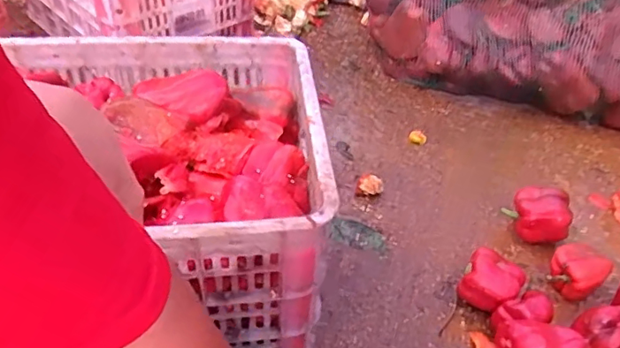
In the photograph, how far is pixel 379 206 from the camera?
951mm

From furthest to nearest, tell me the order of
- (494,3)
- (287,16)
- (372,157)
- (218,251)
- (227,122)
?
1. (287,16)
2. (494,3)
3. (372,157)
4. (227,122)
5. (218,251)

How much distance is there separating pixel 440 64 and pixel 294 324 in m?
0.727

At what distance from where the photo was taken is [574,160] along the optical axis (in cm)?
106.9

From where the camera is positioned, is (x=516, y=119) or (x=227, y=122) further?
(x=516, y=119)

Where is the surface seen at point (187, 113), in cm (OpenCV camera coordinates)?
(-15.7, -7.8, 69.9)

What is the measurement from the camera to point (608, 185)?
1020 mm

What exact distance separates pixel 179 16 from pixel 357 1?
23.39 inches

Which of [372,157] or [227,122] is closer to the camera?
[227,122]

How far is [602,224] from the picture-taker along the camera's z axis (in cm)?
95.1

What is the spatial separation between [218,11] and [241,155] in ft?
2.063

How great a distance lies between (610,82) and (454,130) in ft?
1.007

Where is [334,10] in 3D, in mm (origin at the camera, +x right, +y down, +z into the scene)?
(70, -464, 1548)

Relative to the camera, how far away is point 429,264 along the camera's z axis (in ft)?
2.821

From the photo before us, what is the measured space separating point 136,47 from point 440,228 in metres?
0.561

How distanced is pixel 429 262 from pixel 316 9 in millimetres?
838

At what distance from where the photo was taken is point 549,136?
113.7cm

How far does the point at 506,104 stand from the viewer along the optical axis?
119.2 cm

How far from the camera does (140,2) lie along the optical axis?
102.7 cm

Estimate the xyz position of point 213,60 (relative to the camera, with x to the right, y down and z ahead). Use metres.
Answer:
(-0.136, -0.160, 0.765)

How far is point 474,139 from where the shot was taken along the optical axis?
3.690 feet

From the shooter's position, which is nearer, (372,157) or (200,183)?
(200,183)

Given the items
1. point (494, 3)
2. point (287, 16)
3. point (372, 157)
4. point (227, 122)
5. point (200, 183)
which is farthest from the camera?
point (287, 16)
